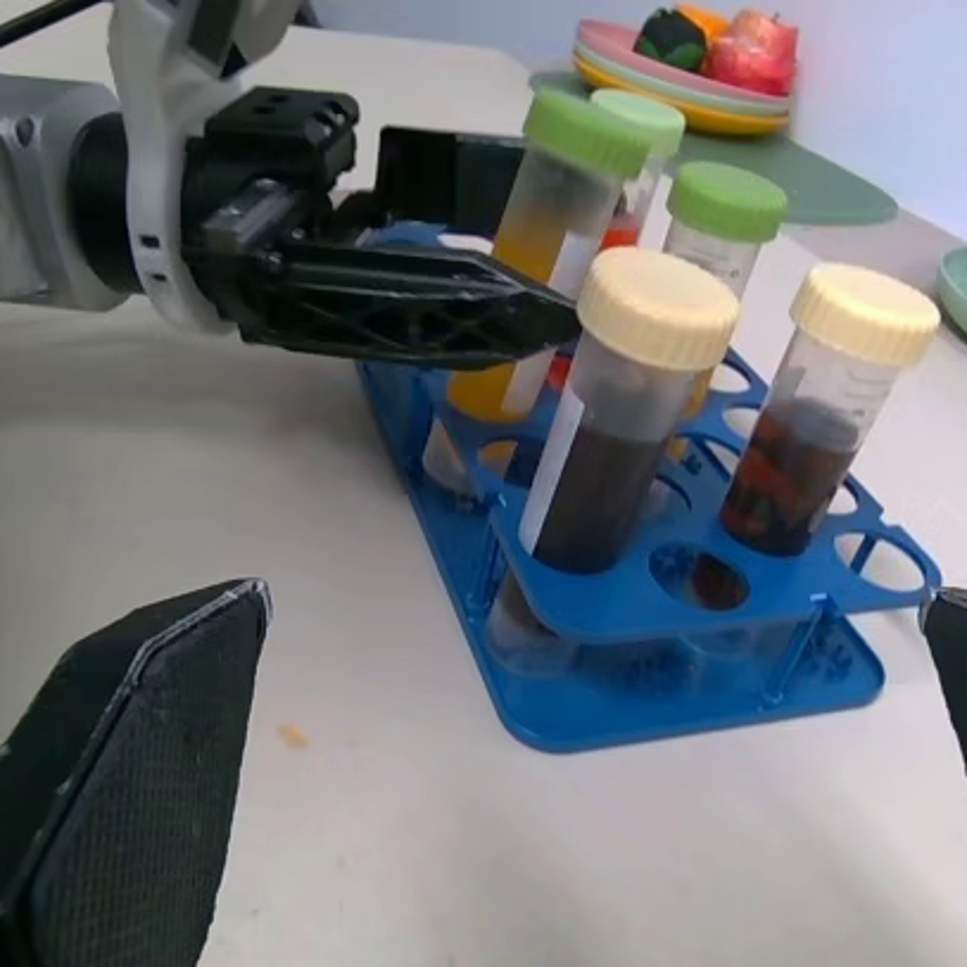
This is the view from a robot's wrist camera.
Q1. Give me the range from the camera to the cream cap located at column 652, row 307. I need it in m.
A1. 0.189 meters

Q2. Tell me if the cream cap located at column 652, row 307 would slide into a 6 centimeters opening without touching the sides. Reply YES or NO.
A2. YES

